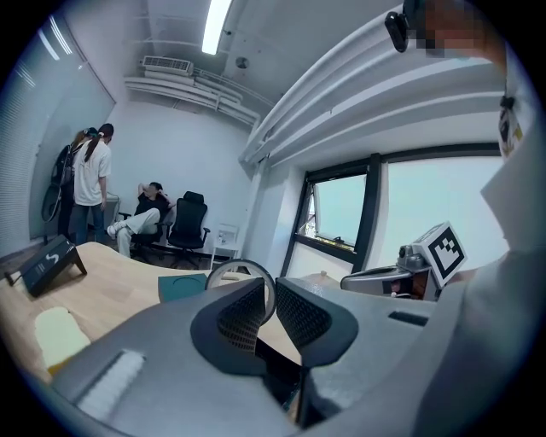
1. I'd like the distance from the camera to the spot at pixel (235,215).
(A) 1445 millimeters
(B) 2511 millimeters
B
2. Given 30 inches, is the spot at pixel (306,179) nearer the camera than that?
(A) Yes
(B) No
B
